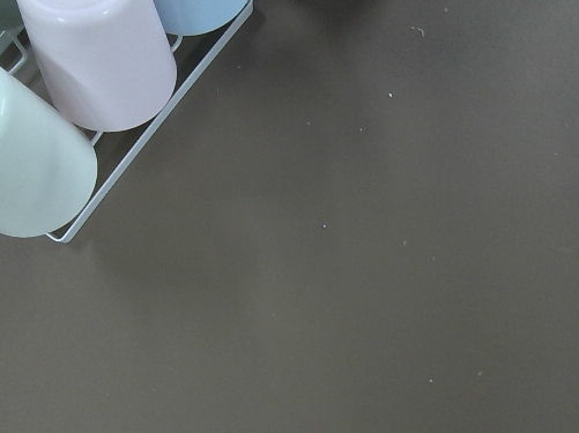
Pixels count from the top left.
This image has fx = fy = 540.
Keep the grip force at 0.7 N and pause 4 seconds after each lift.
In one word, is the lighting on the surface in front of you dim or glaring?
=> Dim
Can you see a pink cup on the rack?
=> Yes, a pale pink one.
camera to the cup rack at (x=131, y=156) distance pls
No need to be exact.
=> 0.39m or so.
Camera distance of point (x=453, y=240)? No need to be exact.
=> Looks like 0.40m.
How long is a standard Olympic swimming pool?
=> A standard Olympic swimming pool is 50 metres long.
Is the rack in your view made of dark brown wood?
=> No, it's a white wire rack.
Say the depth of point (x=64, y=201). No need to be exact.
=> Maybe 0.29m.
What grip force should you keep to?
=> 0.7 N
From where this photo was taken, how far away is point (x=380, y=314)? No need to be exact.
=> 0.39m or so.
